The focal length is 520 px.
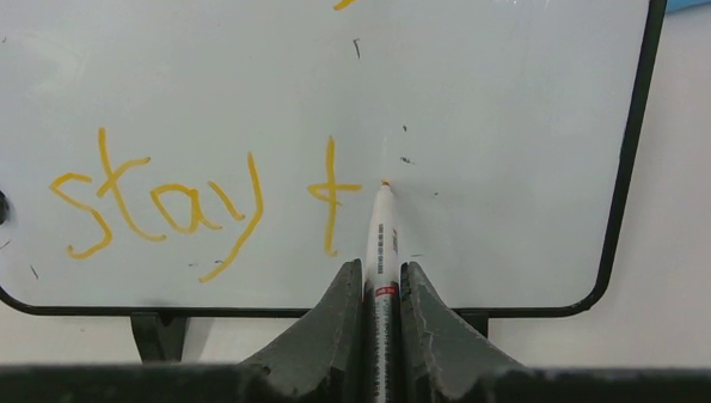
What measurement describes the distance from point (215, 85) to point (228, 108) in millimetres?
10

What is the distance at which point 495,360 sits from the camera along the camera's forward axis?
0.255 feet

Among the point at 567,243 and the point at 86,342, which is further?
the point at 86,342

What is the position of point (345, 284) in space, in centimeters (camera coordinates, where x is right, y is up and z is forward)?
(-0.2, -1.9, 12.2)

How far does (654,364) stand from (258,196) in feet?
0.728

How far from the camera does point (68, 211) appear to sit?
251mm

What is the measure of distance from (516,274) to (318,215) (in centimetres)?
9.6

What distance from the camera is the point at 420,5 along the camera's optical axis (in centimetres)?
19.0

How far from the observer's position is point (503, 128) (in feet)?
0.681

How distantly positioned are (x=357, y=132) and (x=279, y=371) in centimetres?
15.3

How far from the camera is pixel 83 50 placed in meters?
0.213

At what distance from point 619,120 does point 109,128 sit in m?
0.213

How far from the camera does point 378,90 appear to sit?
207mm

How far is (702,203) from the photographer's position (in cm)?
30.0

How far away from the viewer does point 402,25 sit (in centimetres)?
19.5

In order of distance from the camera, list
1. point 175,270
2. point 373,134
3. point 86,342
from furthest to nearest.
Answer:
1. point 86,342
2. point 175,270
3. point 373,134

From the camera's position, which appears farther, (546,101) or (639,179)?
(639,179)

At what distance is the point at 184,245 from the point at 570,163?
0.592 feet

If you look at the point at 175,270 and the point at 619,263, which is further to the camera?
the point at 619,263

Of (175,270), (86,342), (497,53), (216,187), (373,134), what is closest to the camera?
(497,53)

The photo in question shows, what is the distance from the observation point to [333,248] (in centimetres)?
24.3

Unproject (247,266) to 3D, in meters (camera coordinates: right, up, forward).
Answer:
(-0.052, -0.031, 0.254)

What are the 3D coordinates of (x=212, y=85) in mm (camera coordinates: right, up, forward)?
(-58, 47, 214)
